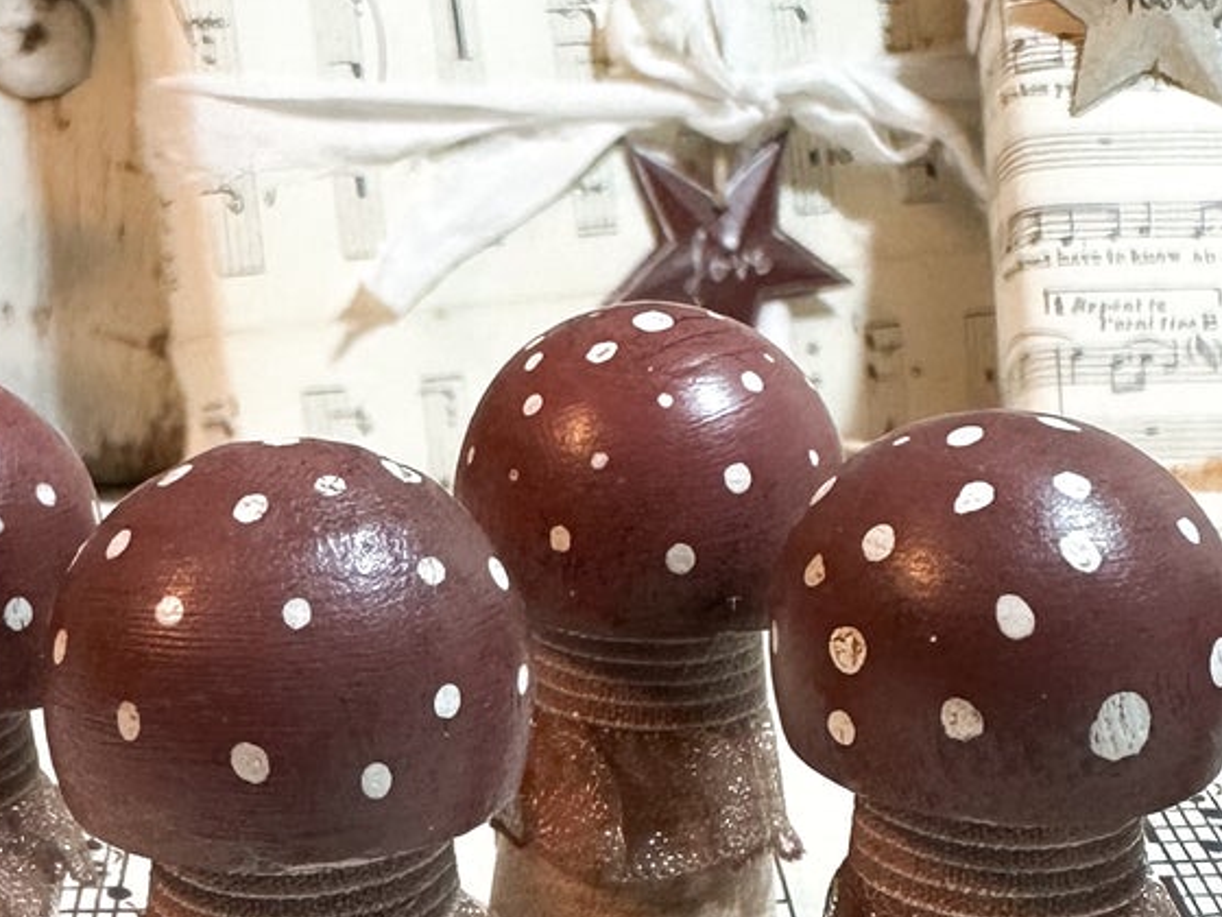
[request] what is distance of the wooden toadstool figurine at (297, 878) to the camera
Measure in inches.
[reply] 11.4
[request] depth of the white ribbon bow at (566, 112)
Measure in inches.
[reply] 18.9
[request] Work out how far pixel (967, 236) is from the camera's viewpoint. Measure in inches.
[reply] 19.6
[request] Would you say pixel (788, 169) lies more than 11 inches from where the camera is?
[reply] Yes.
